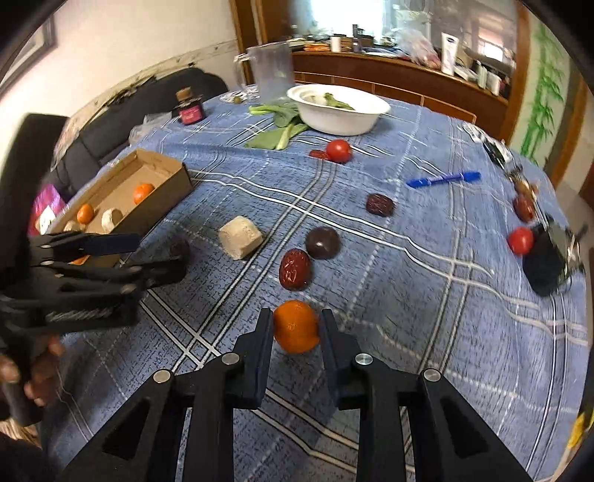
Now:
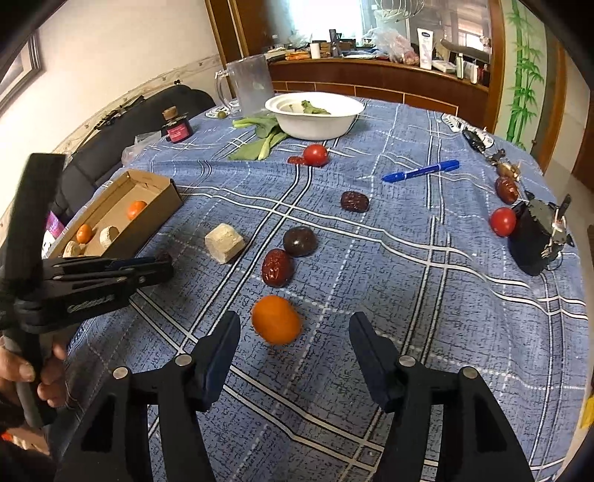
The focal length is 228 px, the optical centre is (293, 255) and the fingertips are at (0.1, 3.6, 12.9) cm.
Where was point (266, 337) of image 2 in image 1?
[284, 344]
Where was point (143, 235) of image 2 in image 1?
[149, 221]
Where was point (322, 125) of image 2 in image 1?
[345, 120]
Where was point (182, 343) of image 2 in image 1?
[189, 345]
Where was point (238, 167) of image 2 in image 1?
[255, 155]
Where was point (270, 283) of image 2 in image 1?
[288, 285]
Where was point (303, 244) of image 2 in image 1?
[327, 247]
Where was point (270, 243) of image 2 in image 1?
[290, 241]
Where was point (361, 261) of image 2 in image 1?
[385, 269]
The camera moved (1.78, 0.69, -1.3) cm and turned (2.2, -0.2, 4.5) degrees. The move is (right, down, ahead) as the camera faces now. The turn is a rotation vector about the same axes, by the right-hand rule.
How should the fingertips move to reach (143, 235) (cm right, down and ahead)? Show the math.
Match in image 1: (149, 221)
Lens distortion: too large to triangulate
Estimated depth ≈ 23.3 cm
Right of the camera ≈ -18.2 cm
Down from the camera ≈ -2.4 cm
Offset = (right, down, depth) - fingertips = (-18.2, -2.4, 23.3) - (0.1, 3.6, 12.9) = (-18.3, -6.0, 10.4) cm
Between the fingers? no
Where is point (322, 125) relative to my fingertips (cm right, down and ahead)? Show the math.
Match in image 1: (345, 120)
Lens distortion: too large to triangulate
Estimated depth ≈ 27.6 cm
Right of the camera ≈ 3.9 cm
Down from the camera ≈ -18.0 cm
Offset = (right, down, depth) - fingertips = (3.9, -18.0, 27.6) - (0.1, 3.6, 12.9) = (3.8, -21.6, 14.7) cm
Between the fingers? no
